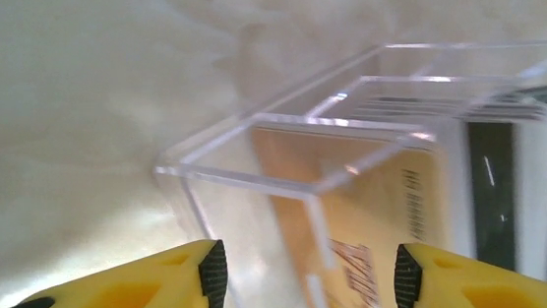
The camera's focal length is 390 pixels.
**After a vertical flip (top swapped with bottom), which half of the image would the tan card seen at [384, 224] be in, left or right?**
right

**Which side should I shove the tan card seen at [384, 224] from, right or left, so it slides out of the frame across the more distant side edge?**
right

